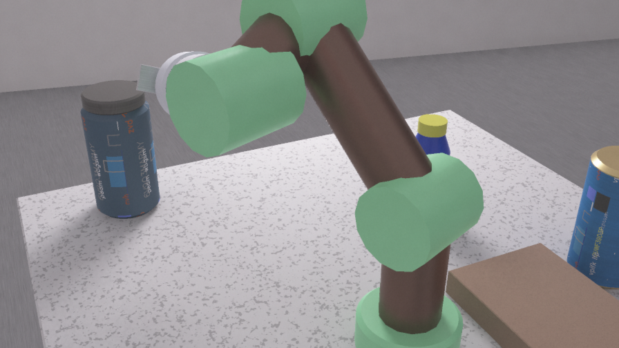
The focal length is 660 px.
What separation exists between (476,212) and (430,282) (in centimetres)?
6.2

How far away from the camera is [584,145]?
2381 millimetres

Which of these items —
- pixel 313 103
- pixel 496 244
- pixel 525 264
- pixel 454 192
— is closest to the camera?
pixel 454 192

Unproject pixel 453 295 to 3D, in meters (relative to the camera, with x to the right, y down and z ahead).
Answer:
(0.131, 0.111, 0.605)

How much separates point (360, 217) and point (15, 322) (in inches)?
51.73

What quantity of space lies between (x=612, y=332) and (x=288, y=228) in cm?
32.7

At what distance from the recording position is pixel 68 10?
106.77 inches

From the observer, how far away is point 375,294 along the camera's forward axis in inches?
22.00

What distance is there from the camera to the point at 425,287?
19.51 inches

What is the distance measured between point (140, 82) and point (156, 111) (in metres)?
2.10

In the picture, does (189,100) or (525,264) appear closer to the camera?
(189,100)

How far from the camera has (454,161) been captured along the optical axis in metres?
0.49

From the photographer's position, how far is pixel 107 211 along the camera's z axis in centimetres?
71.7

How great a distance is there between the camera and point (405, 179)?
0.47m

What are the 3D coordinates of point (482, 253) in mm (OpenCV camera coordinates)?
(176, 80, 672)

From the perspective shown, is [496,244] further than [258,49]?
Yes

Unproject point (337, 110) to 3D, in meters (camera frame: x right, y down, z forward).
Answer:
(0.020, -0.046, 0.479)

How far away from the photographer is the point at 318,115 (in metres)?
2.60

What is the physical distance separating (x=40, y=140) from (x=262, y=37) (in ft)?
7.04

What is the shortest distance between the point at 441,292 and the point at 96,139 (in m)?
0.38

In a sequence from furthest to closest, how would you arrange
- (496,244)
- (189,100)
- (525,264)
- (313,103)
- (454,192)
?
(313,103)
(496,244)
(525,264)
(454,192)
(189,100)

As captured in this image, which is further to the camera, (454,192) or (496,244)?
(496,244)

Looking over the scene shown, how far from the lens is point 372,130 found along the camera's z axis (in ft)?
1.55
